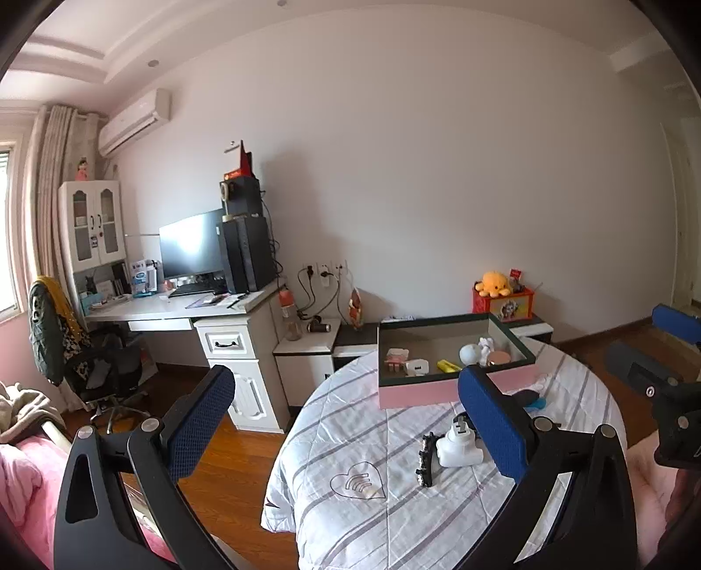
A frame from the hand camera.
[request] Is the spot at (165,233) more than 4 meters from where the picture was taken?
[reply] No
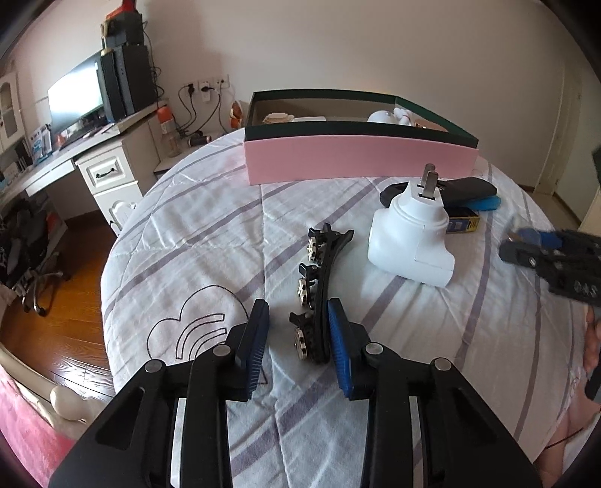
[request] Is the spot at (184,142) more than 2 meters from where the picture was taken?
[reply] No
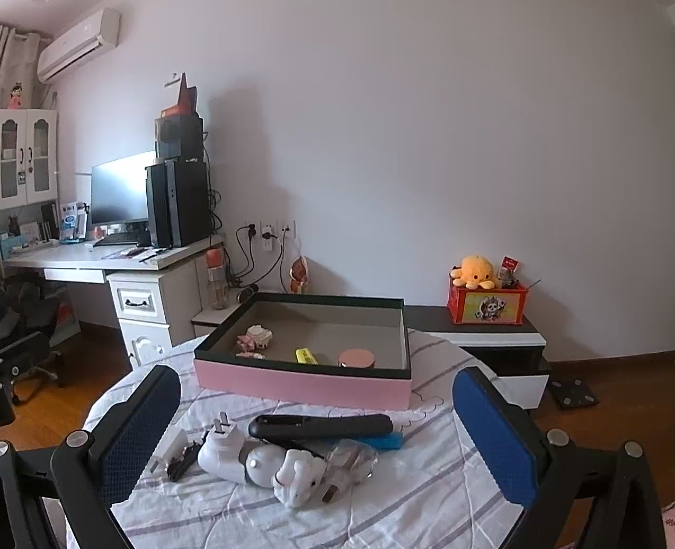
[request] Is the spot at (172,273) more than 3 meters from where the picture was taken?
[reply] No
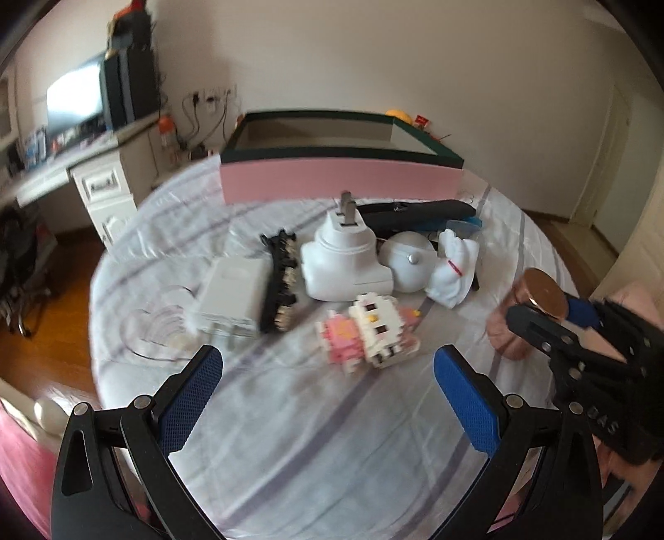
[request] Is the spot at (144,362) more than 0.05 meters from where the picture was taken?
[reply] Yes
